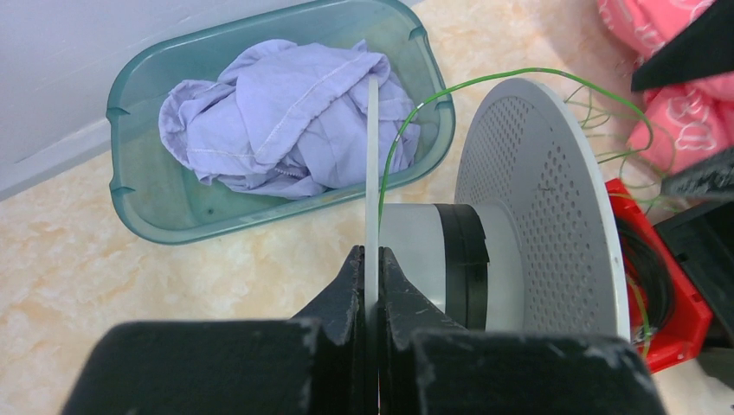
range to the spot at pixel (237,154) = 40.2 centimetres
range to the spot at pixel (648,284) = 35.0 centimetres
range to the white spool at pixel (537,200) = 14.3 centimetres
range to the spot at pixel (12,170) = 48.8 centimetres
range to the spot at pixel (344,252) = 43.4 centimetres
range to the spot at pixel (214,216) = 45.5 centimetres
